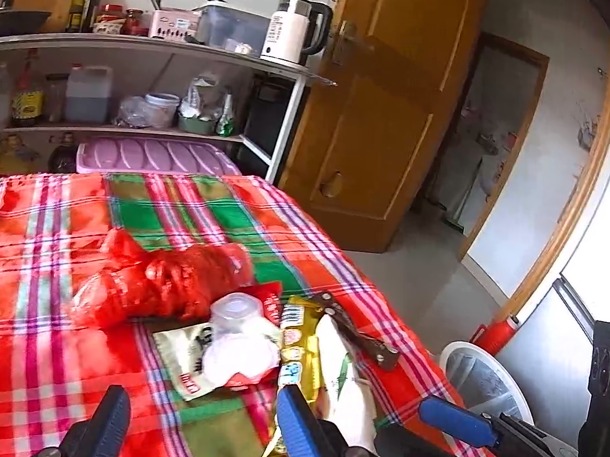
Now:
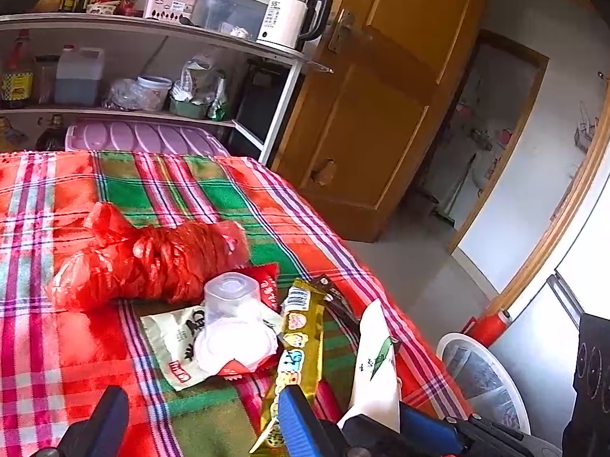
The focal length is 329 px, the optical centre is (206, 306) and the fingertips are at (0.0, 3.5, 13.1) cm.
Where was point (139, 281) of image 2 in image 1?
[152, 301]
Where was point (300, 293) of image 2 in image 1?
[295, 310]
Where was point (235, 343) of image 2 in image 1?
[240, 357]
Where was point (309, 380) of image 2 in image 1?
[309, 388]
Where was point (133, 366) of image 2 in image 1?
[147, 378]
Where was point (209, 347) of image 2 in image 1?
[216, 360]
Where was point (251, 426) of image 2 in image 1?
[256, 433]
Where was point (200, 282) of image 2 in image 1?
[208, 301]
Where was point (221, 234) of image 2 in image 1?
[227, 255]
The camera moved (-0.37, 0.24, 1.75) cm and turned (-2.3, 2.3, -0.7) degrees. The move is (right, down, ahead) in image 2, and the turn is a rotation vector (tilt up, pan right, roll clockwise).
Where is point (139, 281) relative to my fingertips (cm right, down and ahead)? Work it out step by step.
Same point in image 1: (152, 301)
Lens distortion: small
With the camera's turn undone = (152, 301) rotated by (2.3, -2.3, 0.7) degrees = (138, 287)
Shift in y = 287 - 281 = 6 px, too small to triangulate
Estimated depth ≈ 18.9 cm
Right of the camera = (x - centre x) · depth / focal length = (139 - 206) · 18.9 / 329 = -3.8 cm
Down from the camera = (y - centre y) · depth / focal length = (281 - 306) · 18.9 / 329 = -1.4 cm
Offset = (right, down, depth) - fingertips = (-3.8, -1.4, 18.9) - (0.0, 3.5, 13.1) = (-3.8, -4.9, 5.8) cm
Between the fingers? no
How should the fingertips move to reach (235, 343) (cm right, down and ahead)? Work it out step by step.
Same point in image 1: (240, 357)
Lens distortion: small
With the camera's turn undone = (240, 357) rotated by (2.3, -2.3, 0.7) degrees = (226, 344)
Shift in x = 226 - 235 = -9 px, too small to triangulate
Estimated depth ≈ 18.1 cm
Right of the camera = (x - centre x) · depth / focal length = (235 - 206) · 18.1 / 329 = 1.6 cm
Down from the camera = (y - centre y) · depth / focal length = (343 - 306) · 18.1 / 329 = 2.0 cm
Offset = (right, down, depth) - fingertips = (1.6, 2.0, 18.1) - (0.0, 3.5, 13.1) = (1.6, -1.5, 5.0) cm
Between the fingers? no
